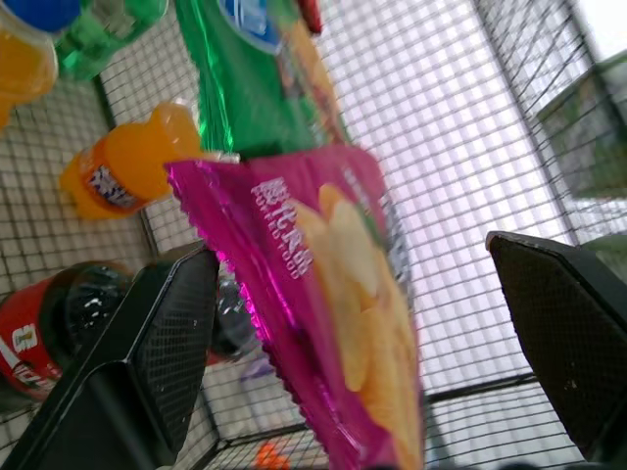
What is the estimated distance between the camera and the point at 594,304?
65mm

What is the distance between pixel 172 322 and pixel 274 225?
3.9 centimetres

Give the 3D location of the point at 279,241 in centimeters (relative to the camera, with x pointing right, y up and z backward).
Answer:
(-0.7, -0.2, -10.1)

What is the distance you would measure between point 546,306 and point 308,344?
0.171ft

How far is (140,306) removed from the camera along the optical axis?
0.066 metres

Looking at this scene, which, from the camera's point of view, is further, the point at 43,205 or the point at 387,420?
the point at 43,205

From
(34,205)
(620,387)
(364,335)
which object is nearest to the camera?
(620,387)

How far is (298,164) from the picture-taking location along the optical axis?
121mm

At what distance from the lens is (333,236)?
122 mm

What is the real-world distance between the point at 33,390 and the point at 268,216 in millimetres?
165

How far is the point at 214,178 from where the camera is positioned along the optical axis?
0.288 ft

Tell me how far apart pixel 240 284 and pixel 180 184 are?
2.7 centimetres

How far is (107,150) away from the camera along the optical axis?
10.69 inches

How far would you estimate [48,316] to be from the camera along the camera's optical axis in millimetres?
164

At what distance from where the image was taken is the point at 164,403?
0.217 ft

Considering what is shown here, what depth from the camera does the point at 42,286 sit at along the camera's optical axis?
0.571 ft

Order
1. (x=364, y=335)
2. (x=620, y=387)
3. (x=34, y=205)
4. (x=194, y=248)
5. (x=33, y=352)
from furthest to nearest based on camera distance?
(x=34, y=205), (x=33, y=352), (x=364, y=335), (x=194, y=248), (x=620, y=387)

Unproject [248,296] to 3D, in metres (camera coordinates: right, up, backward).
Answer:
(-0.014, -0.014, -0.090)

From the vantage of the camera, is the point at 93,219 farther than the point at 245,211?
Yes

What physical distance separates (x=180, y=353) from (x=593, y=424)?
0.075 m

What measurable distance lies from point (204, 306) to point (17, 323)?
0.448ft

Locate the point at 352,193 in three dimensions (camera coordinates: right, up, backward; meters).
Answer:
(0.017, 0.016, -0.146)
